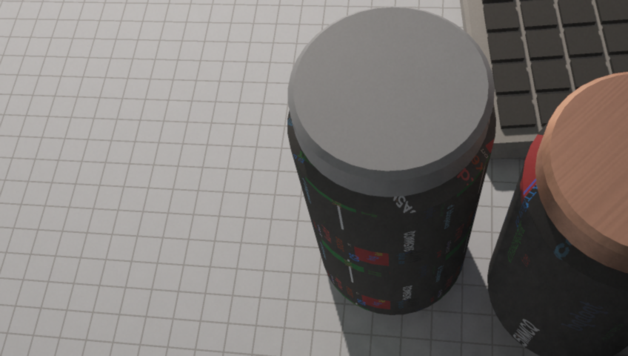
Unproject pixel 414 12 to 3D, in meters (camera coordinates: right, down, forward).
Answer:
(0.031, -0.051, 0.219)

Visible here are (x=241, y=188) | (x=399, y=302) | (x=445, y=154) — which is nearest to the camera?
(x=445, y=154)

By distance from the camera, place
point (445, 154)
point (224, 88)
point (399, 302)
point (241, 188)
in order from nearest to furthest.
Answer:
point (445, 154) → point (399, 302) → point (241, 188) → point (224, 88)

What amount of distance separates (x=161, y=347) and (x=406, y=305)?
114mm

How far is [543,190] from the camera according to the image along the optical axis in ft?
0.689

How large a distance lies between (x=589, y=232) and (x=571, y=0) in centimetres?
20.6

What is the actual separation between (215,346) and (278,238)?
5.8 cm

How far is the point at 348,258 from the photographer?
0.260 m

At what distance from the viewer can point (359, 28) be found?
0.218 metres

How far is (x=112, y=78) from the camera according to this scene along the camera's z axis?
0.393 metres

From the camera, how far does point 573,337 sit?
0.260m

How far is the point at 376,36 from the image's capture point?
0.216m

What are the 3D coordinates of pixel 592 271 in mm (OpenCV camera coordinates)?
(82, 28, 209)

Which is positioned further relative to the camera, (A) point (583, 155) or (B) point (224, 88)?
(B) point (224, 88)

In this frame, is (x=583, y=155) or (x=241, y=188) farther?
(x=241, y=188)

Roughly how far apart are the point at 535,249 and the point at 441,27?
77 mm

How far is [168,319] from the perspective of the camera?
32.9 cm

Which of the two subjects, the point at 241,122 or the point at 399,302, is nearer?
the point at 399,302

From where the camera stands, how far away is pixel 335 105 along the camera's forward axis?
207mm

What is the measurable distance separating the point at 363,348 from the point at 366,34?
154mm

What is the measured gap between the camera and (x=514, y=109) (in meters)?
0.339

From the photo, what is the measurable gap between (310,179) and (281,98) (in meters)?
0.164

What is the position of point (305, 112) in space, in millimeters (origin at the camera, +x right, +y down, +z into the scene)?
(-2, -19, 207)
